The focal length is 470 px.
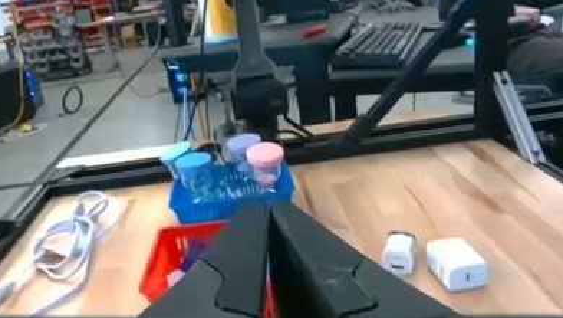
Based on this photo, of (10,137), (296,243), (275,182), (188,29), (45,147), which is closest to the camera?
(296,243)

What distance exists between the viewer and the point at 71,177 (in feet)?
2.458

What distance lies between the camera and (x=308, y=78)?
104.8cm

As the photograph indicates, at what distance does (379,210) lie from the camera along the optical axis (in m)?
0.598

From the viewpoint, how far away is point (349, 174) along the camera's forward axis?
70.2 cm

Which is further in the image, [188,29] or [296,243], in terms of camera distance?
[188,29]

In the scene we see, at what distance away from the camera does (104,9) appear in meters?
4.759

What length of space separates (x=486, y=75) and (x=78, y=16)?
16.046ft

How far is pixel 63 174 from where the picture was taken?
0.761 m

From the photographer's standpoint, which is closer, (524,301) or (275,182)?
(524,301)

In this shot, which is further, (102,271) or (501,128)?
(501,128)

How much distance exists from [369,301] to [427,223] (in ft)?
1.719

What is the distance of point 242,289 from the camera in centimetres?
6.4

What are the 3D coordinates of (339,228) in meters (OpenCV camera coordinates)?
(0.067, 0.081, 0.571)

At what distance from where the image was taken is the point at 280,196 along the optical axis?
0.559m

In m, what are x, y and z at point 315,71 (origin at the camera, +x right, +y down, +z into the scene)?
(0.071, -0.195, 1.039)

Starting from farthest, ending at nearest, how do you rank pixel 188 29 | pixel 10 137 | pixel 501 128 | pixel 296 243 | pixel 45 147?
pixel 10 137
pixel 45 147
pixel 188 29
pixel 501 128
pixel 296 243

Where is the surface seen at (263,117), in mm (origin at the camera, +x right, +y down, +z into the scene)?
(-30, -66, 732)

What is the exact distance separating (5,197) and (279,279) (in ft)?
10.222

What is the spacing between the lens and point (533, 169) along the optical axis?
659 mm

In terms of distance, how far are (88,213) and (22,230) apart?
10.0 centimetres

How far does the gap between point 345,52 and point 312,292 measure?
1.007 metres

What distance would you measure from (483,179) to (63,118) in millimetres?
4116
